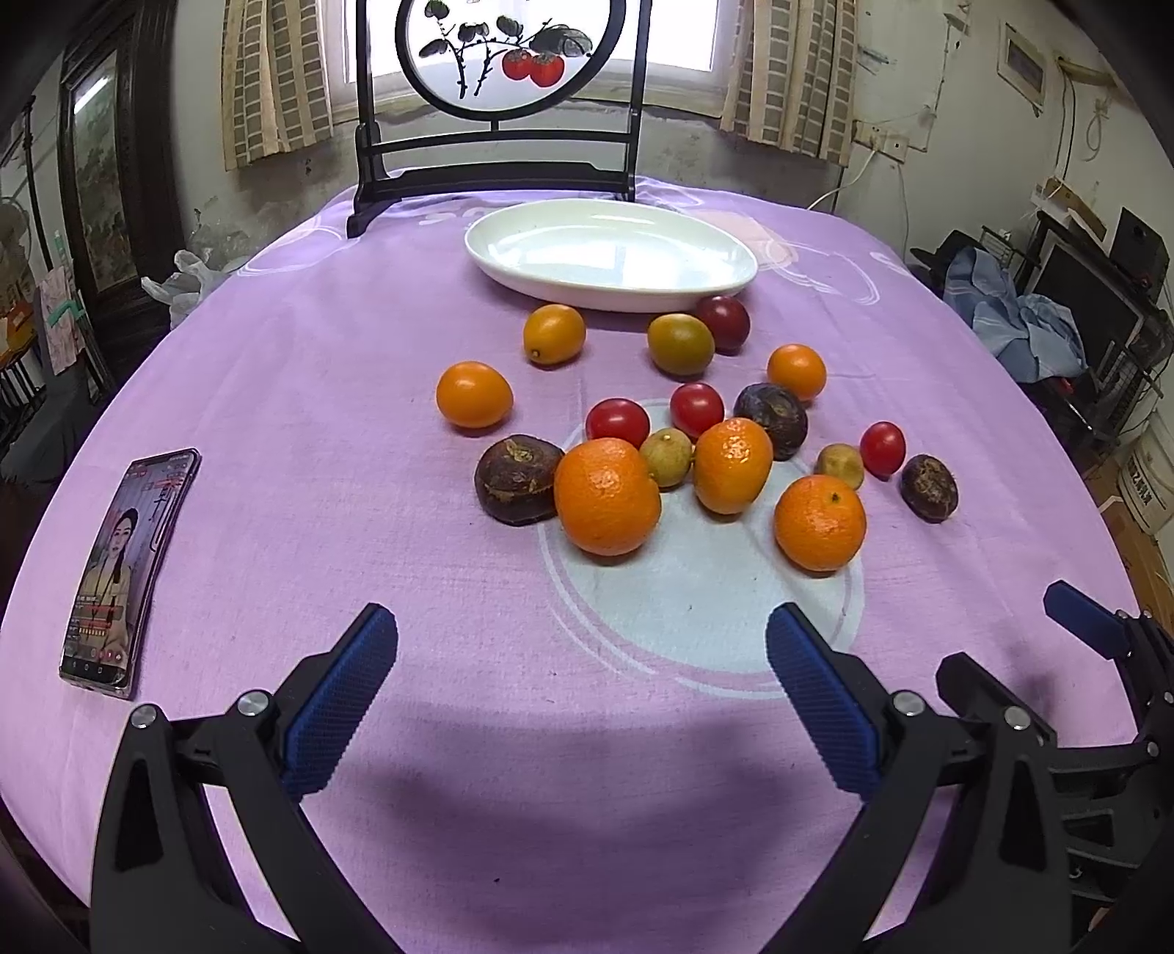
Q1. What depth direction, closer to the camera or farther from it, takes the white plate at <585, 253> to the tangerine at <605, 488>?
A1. closer

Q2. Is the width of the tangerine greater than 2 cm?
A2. yes

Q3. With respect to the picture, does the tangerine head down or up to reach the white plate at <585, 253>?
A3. up

